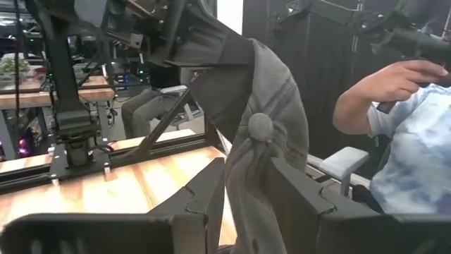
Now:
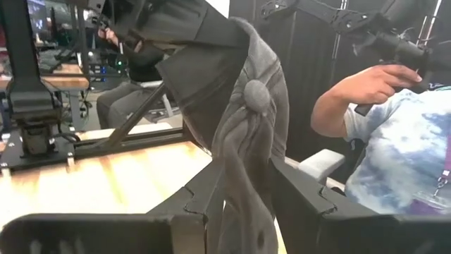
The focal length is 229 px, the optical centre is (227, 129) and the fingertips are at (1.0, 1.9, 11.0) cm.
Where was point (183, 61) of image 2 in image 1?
[210, 81]
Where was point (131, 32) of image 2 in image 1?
[165, 62]
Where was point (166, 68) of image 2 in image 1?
[196, 88]
